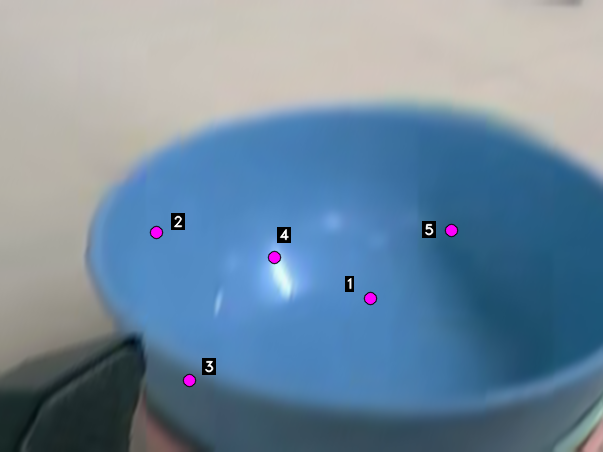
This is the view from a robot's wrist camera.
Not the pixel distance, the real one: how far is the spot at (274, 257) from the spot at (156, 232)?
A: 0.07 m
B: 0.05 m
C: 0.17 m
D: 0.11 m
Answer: B: 0.05 m
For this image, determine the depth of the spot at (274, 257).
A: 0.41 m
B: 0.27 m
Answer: B: 0.27 m
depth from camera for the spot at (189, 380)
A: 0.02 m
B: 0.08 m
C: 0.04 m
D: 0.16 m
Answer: D: 0.16 m
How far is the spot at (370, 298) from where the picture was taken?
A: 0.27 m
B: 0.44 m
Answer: A: 0.27 m
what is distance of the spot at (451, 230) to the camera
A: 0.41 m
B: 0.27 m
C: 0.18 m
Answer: B: 0.27 m
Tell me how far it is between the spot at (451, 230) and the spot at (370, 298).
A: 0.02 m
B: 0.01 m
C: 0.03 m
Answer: C: 0.03 m
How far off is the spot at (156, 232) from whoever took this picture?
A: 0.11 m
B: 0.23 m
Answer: B: 0.23 m
